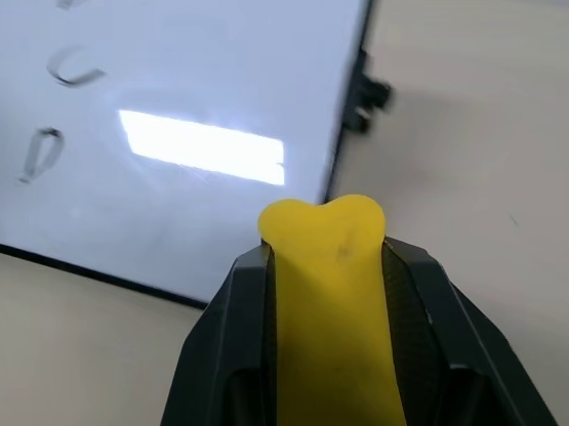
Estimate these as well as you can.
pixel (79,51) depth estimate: 8.1 inches
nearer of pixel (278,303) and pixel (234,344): pixel (234,344)
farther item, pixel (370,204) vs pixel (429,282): pixel (370,204)
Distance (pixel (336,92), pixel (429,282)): 4.9 inches
